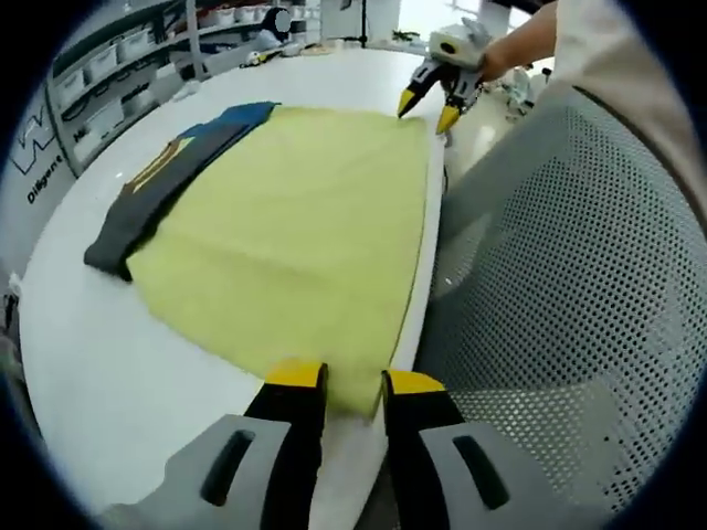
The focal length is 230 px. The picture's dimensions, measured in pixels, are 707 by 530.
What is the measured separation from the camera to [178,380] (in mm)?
107

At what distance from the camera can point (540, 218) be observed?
0.356ft

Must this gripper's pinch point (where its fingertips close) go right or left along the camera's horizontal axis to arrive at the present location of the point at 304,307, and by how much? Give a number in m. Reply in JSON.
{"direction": "left", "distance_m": 0.031}

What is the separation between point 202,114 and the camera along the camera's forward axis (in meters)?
0.364

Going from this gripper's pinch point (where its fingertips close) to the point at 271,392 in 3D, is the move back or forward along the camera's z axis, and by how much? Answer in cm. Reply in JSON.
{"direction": "back", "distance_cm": 4.6}

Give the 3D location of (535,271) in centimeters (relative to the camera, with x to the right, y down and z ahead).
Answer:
(9.5, 0.3, 10.0)

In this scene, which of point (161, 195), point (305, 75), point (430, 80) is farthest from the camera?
point (305, 75)

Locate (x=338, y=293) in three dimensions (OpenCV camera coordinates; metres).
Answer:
(-0.013, 0.018, 0.149)

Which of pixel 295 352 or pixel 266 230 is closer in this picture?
pixel 295 352

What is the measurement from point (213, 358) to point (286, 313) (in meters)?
0.058

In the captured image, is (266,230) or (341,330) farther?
(266,230)

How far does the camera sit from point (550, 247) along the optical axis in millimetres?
95

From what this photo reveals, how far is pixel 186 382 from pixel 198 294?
65 mm

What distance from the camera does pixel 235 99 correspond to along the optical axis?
15.63 inches

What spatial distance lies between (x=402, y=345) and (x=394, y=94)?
0.476 meters

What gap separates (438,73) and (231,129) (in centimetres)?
33.2

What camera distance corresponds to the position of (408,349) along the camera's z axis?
0.134 metres

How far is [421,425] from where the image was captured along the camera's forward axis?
6.1 cm

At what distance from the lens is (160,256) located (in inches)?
6.15

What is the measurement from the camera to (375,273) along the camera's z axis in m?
0.158

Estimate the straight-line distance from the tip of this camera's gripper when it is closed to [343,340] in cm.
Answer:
1.2

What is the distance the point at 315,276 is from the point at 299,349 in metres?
0.050

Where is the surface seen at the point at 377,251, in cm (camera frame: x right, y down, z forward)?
(1.4, -1.0, 16.8)

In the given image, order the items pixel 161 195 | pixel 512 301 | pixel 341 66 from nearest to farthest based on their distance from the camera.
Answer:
pixel 512 301, pixel 161 195, pixel 341 66

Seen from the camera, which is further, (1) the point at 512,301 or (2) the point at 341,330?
(2) the point at 341,330

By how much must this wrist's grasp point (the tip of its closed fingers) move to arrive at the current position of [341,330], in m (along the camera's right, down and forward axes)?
(-0.007, -0.011, 0.012)

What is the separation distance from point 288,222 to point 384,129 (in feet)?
0.656
